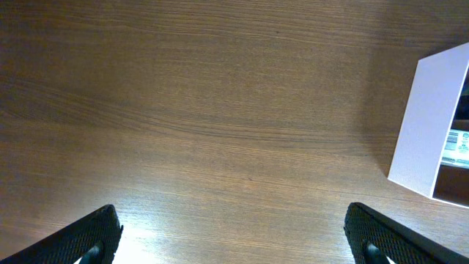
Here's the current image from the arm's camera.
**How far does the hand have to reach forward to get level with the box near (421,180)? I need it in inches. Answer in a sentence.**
For the fingertips to be even with the box near (421,180), the arm must advance 6.9 inches.

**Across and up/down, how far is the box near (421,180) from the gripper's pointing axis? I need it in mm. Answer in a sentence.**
In the gripper frame, pointing the fingers straight at the box near (421,180) calls for a shift of 238 millimetres to the right and 116 millimetres down.

